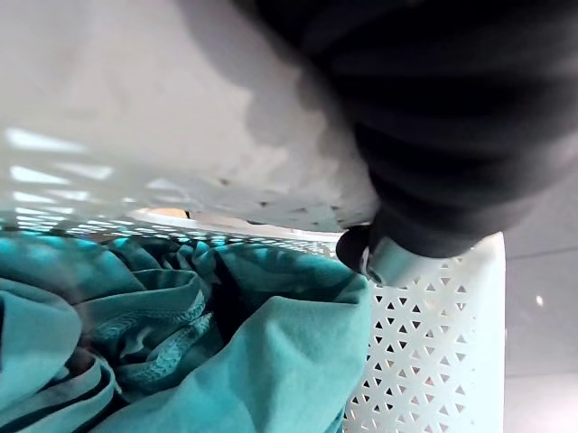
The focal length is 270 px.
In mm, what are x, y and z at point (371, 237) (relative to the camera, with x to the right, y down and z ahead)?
(24, 4, 87)

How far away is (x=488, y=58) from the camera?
0.04 meters

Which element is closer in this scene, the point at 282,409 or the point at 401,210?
the point at 401,210

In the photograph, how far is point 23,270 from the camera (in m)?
0.11

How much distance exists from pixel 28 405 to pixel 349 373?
124mm

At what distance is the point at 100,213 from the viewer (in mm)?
78

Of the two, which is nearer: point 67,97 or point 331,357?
point 67,97

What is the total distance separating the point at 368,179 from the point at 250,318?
8.5 cm

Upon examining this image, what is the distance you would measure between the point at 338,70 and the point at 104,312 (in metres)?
0.14

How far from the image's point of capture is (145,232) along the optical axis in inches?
5.46

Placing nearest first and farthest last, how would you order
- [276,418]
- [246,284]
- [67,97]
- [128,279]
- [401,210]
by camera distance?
[67,97]
[401,210]
[276,418]
[128,279]
[246,284]

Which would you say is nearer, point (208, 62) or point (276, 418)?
point (208, 62)

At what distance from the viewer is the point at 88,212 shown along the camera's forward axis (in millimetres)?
77

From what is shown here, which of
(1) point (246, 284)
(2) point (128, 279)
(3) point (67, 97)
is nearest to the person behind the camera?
(3) point (67, 97)

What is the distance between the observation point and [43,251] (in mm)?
114

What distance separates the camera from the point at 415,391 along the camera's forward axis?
6.46 inches

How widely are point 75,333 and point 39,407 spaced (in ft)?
0.08

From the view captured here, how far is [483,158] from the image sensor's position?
4.8 cm

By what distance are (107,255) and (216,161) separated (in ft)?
0.37

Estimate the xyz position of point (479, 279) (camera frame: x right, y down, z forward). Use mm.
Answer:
(101, 29, 150)

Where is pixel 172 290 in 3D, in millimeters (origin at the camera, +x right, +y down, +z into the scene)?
(-63, 33, 141)

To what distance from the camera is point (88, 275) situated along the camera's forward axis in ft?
0.41

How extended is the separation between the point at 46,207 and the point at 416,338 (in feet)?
0.60
